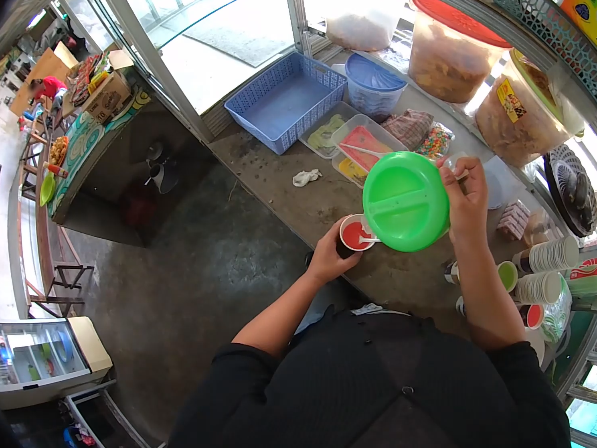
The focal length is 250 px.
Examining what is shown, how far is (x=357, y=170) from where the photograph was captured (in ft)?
2.00

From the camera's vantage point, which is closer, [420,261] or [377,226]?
[377,226]

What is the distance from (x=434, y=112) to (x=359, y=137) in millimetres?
329

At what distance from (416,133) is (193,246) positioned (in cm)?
162.6

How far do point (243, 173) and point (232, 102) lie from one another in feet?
0.69

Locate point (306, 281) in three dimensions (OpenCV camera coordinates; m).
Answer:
(0.016, 0.117, 0.490)

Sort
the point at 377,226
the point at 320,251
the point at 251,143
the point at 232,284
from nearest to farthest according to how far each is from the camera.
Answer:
the point at 377,226, the point at 320,251, the point at 251,143, the point at 232,284

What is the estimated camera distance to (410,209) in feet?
1.11

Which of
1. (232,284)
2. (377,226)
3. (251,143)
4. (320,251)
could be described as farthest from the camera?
(232,284)

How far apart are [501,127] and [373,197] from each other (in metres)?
0.32

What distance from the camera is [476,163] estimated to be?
25.4 cm

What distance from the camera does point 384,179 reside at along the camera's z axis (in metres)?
0.37

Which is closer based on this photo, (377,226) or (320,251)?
(377,226)

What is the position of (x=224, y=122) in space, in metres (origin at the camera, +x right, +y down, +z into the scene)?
(-0.227, -0.299, 0.667)

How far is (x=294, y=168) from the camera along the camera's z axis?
0.64 meters

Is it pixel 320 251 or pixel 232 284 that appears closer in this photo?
pixel 320 251

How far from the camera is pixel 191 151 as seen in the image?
6.103 feet

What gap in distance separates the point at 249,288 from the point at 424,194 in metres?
1.40

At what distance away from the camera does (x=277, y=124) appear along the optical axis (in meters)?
0.69

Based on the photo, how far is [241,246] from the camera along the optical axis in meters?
1.60

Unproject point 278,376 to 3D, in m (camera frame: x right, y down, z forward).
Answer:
(-0.036, 0.226, 0.315)

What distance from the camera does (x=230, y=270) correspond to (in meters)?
1.59

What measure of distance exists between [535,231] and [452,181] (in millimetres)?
559
